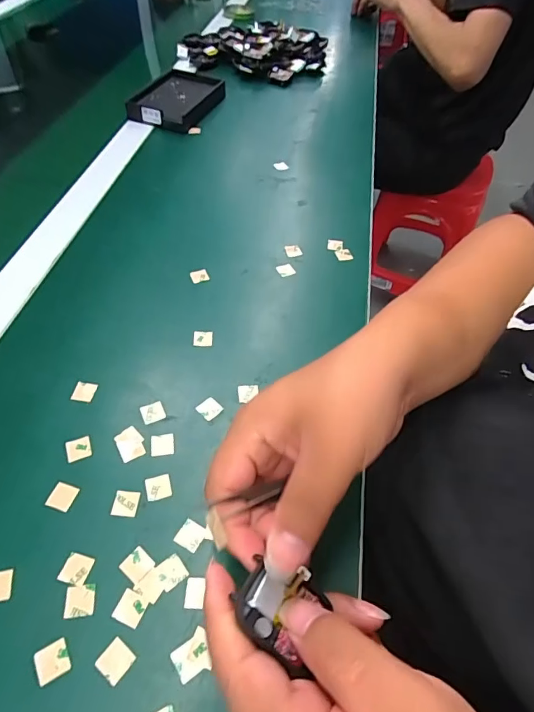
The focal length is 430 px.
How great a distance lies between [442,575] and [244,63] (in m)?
0.772

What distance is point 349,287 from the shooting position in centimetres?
41.5

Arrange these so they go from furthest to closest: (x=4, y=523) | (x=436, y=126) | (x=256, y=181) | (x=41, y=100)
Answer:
(x=41, y=100)
(x=436, y=126)
(x=256, y=181)
(x=4, y=523)

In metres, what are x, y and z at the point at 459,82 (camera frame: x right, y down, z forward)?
(0.354, -0.502, 0.795)

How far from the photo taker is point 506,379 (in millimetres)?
275

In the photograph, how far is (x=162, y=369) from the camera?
346mm

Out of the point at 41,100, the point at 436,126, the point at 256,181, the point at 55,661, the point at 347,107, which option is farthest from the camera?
the point at 41,100

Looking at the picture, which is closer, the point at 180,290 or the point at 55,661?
the point at 55,661

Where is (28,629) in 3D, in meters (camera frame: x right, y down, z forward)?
(-0.128, 0.146, 0.232)

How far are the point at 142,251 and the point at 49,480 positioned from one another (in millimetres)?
234

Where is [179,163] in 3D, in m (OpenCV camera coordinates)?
(-0.108, -0.237, 0.533)

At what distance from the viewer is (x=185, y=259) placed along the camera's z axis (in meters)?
0.422

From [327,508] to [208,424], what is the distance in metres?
0.138

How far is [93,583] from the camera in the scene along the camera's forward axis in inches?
9.75

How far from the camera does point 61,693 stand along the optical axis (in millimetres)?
217

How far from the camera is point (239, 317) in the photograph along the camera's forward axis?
384 millimetres

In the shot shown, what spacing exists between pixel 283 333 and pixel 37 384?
19.8cm

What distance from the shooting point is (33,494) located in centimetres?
27.7

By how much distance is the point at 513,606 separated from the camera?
0.208 m

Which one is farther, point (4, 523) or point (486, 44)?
point (486, 44)

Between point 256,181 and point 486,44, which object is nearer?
point 256,181

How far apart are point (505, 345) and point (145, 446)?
24.7cm

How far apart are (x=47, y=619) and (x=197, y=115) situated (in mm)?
591
